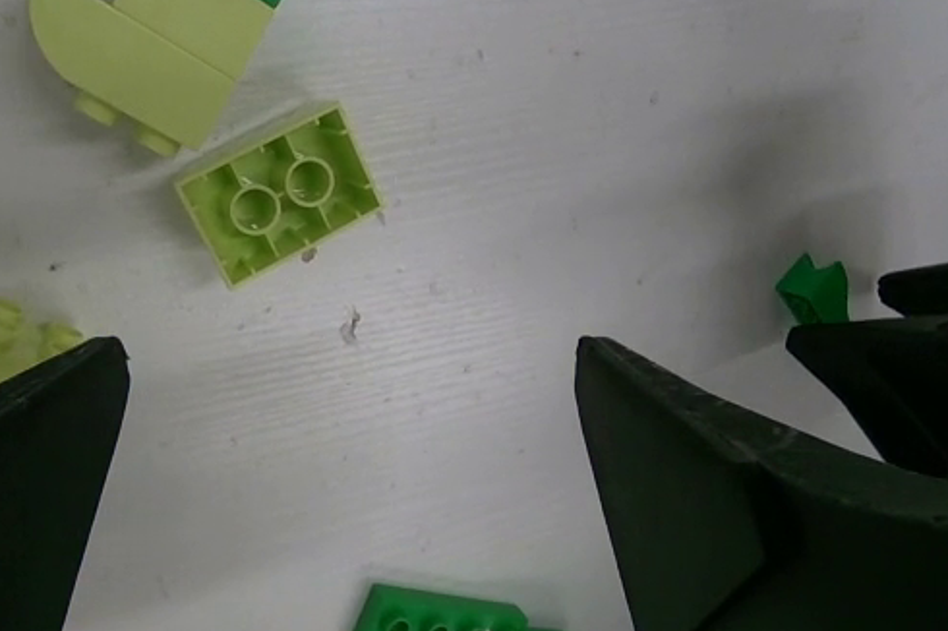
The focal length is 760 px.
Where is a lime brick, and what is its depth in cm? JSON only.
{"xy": [279, 194], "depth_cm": 20.0}
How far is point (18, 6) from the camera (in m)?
0.184
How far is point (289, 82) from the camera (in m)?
0.211
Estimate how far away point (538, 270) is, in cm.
25.5
